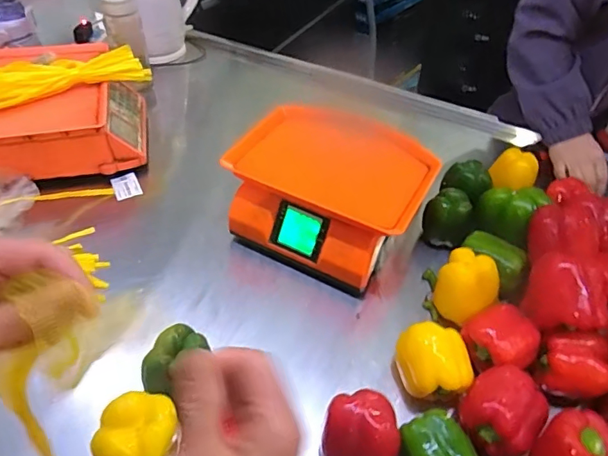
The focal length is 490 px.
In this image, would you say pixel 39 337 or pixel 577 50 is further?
pixel 577 50

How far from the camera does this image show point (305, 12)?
179.1 cm

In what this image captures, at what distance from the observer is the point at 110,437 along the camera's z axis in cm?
47.1

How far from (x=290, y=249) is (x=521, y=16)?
59.5 centimetres

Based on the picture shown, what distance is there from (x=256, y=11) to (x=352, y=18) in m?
0.406

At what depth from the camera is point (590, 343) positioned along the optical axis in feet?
1.892

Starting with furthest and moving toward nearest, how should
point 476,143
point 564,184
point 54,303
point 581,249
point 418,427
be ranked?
1. point 476,143
2. point 564,184
3. point 581,249
4. point 418,427
5. point 54,303

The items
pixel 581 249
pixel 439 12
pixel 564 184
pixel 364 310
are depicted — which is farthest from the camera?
pixel 439 12

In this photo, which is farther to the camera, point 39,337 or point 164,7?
point 164,7

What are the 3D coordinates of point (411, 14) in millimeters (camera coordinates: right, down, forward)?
(496, -984, 2222)

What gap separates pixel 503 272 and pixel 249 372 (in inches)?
20.80

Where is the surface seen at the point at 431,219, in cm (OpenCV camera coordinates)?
(20.1, -1.4, 76.4)

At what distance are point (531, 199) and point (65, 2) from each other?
43.03 inches

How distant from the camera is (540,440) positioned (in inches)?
19.76

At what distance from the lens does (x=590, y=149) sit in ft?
2.823

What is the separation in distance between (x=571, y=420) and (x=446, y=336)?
0.147 m

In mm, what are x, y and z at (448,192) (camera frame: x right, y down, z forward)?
(223, -56, 750)

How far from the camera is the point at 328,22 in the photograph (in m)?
1.921

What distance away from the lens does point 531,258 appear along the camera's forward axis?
2.102ft

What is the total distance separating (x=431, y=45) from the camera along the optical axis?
224.5 cm

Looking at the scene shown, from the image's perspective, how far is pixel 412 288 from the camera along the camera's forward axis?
0.798m

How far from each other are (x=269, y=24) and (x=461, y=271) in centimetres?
144.7

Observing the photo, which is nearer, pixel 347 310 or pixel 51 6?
pixel 347 310
